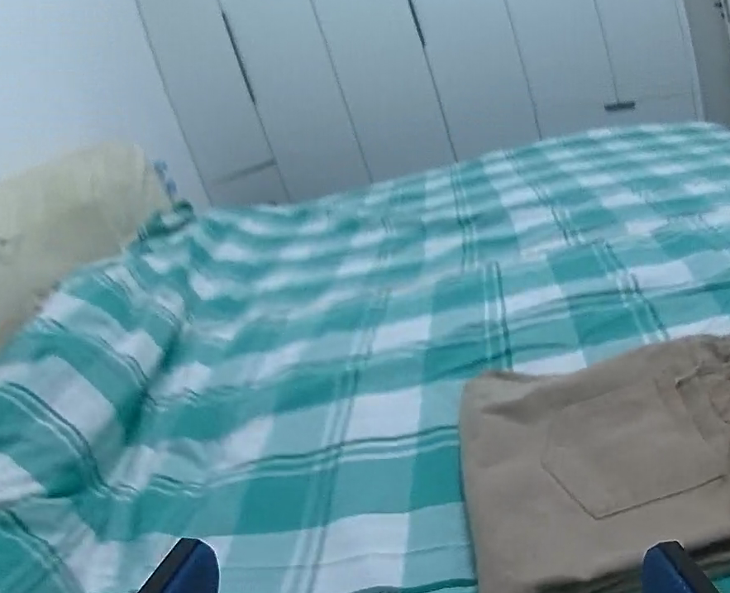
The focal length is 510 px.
pixel (218, 9)/pixel (159, 182) farther from lens:
pixel (218, 9)
which nearer pixel (107, 357) or pixel (427, 66):
pixel (107, 357)
distant one of pixel (37, 357), pixel (380, 164):
pixel (380, 164)
pixel (650, 488) camera distance (metres):
0.29
